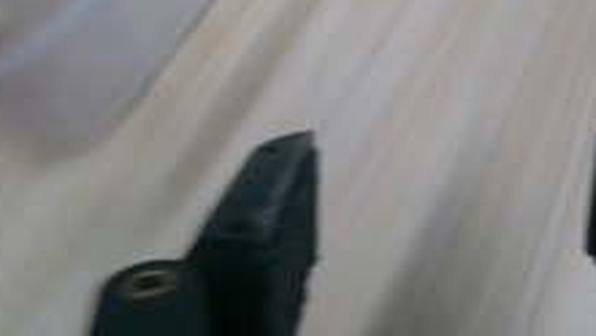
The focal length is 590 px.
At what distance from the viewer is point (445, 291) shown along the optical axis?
0.147 metres

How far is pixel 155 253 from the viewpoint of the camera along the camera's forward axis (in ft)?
0.519

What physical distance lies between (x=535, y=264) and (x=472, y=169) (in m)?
0.031

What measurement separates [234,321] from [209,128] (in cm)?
10.2

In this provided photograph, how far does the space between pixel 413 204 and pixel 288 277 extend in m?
0.082

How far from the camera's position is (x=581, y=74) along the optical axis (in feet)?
0.550

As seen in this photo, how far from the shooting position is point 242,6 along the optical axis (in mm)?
188

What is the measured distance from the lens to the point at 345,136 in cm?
16.7

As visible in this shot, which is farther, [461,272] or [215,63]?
[215,63]

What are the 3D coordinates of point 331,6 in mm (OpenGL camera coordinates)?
(11, 51, -185)

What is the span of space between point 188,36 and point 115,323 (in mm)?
133

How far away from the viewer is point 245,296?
0.242ft

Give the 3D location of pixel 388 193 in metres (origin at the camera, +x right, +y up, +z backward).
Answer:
(0.025, -0.007, -0.159)

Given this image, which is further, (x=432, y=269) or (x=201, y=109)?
(x=201, y=109)

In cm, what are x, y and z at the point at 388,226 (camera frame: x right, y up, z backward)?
(2.4, -1.5, -15.5)

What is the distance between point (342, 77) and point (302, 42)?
1.8 cm

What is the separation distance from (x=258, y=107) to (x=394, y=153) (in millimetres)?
41

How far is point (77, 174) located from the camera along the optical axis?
0.169 metres

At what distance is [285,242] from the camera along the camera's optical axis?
0.080m

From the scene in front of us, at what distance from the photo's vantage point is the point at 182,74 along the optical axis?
7.06 inches
